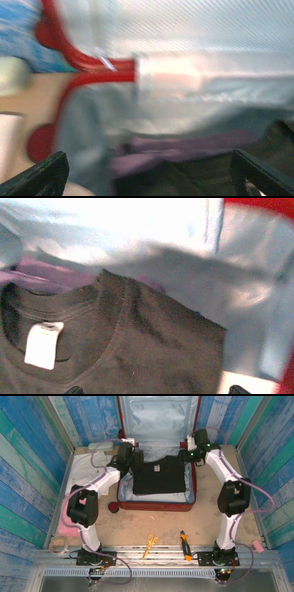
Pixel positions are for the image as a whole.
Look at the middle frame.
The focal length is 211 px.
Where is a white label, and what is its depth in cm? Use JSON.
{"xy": [43, 345], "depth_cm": 20.4}
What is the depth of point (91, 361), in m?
0.17
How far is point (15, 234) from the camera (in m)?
0.32
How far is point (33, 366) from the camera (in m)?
0.21
